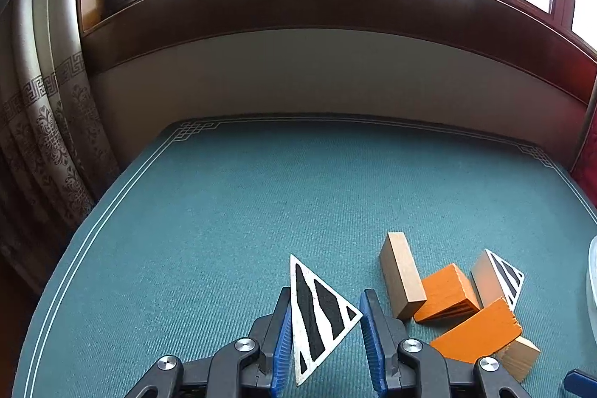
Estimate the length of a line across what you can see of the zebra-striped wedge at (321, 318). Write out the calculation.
Actual size ~ 2.8 cm
Edges: (292, 320), (361, 317)
Size in the image = sqrt((361 - 292)**2 + (320 - 317)**2) = 69 px
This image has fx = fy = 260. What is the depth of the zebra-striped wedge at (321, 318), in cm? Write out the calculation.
Distance = focal length * actual size / size in the image = 260 * 2.8 / 69 = 10.6 cm
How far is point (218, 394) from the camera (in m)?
0.055
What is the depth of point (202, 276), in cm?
19.1
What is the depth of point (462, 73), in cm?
34.2
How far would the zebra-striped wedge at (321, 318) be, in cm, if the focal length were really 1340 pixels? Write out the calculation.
Distance = focal length * actual size / size in the image = 1340 * 2.8 / 69 = 54.4 cm
